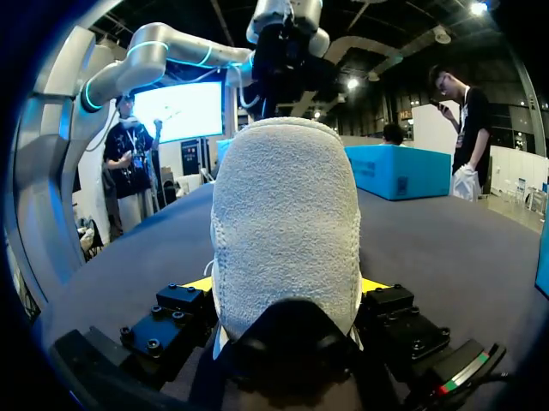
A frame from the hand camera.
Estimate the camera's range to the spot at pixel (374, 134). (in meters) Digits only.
5.624

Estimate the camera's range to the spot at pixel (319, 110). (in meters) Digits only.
6.354

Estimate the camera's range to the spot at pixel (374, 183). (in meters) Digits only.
0.466

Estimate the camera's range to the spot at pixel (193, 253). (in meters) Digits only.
0.218

